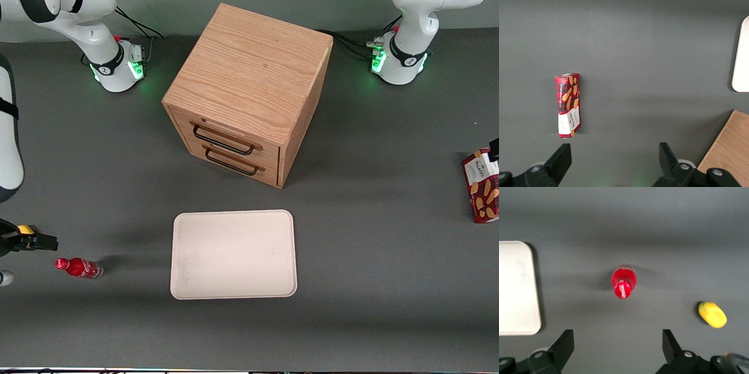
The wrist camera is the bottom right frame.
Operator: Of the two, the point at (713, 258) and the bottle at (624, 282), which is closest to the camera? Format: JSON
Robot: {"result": "bottle at (624, 282)"}
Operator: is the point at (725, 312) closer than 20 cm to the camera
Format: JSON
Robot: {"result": false}
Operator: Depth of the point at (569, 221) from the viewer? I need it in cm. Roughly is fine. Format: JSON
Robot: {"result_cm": 37}
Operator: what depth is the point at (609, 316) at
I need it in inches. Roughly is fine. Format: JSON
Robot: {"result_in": 17}
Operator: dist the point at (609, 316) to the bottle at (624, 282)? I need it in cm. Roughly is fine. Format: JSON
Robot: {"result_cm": 22}
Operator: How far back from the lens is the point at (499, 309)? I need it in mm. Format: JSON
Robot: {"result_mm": 417}
